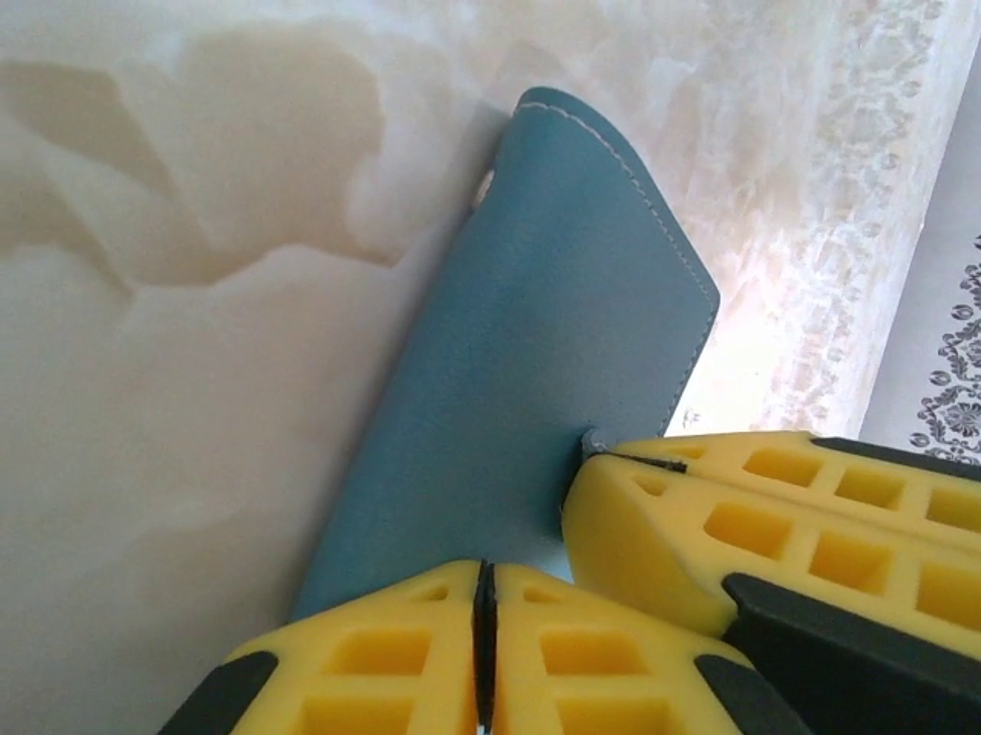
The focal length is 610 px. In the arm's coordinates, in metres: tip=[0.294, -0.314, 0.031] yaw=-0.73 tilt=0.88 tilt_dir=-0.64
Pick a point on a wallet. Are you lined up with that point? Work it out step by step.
Wallet: at (521, 368)
Going straight down, the gripper lands at: (408, 546)
Offset right in the image ≈ 0.013 m
Offset up in the image ≈ 0.032 m
Image right, in the arm's axes = (cos(yaw), sin(yaw)) = (cos(-0.73), sin(-0.73)) = (0.745, -0.667)
Image up, in the arm's axes = (-sin(yaw), cos(yaw)) = (0.667, 0.745)
Move = offset right × image right + offset up × image up = 0.013 × (0.745, -0.667) + 0.032 × (0.667, 0.745) = (0.031, 0.015) m
Target = tip + move = (0.294, -0.314) + (0.031, 0.015) = (0.325, -0.299) m
Length of the move = √(0.031² + 0.015²) = 0.034 m
Lined up (within 0.02 m)? 0.034 ≥ 0.02, so no
